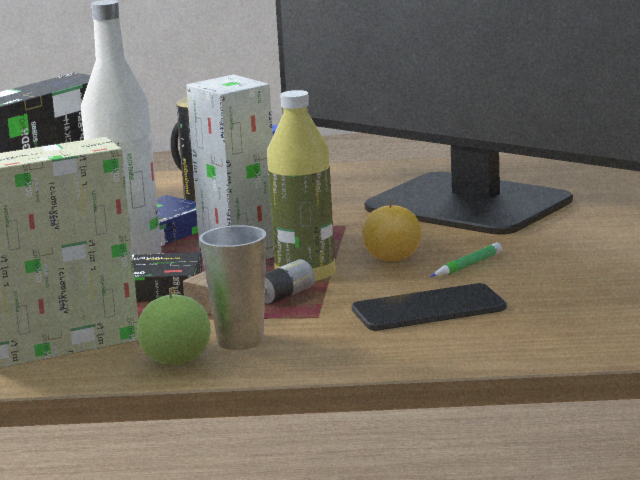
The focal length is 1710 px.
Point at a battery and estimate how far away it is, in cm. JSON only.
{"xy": [288, 281], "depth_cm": 181.3}
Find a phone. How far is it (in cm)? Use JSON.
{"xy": [428, 306], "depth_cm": 176.2}
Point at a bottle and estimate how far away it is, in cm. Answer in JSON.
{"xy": [300, 189], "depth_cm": 184.3}
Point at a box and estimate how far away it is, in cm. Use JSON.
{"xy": [163, 273], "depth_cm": 184.1}
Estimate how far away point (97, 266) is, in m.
1.698
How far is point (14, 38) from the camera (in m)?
4.969
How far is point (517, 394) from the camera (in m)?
1.602
